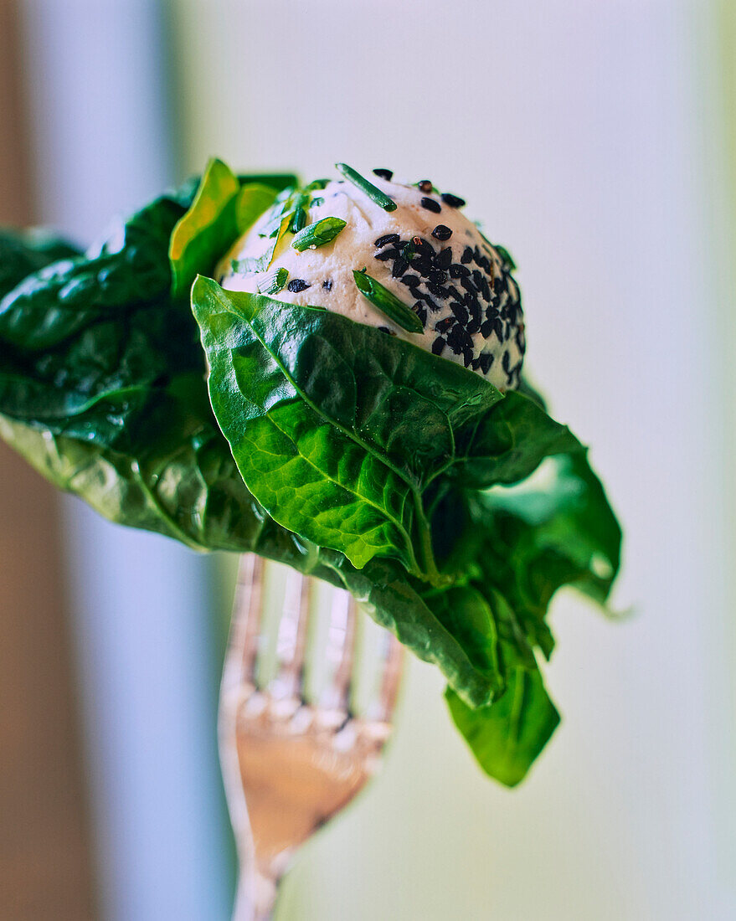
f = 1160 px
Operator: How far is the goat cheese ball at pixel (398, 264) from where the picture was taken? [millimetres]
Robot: Its depth is about 147 millimetres.
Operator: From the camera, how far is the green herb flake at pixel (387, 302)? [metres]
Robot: 0.144 metres, roughly.
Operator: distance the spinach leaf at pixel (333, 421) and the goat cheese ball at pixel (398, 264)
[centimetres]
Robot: It's about 2.3 centimetres.
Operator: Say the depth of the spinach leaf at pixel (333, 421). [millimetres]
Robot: About 139 millimetres.
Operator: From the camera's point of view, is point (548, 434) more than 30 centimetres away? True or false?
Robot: false
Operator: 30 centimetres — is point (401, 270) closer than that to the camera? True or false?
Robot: true
